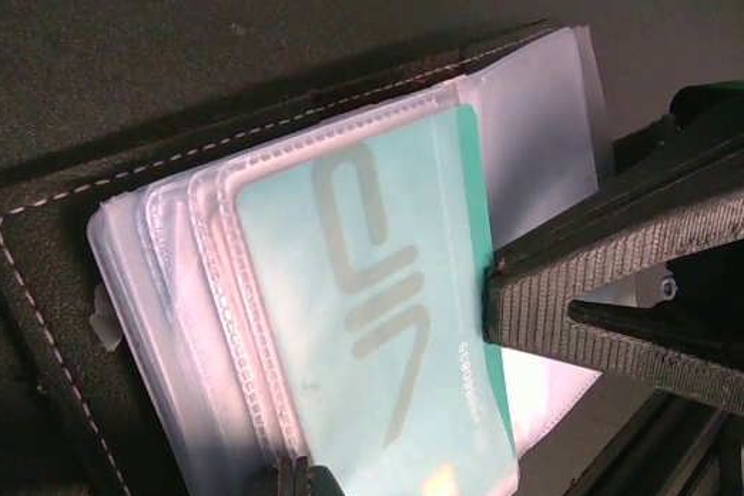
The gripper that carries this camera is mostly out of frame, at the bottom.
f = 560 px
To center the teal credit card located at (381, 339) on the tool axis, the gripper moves 0.6 in right and 0.8 in up.
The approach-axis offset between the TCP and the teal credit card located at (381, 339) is 0.7 in.
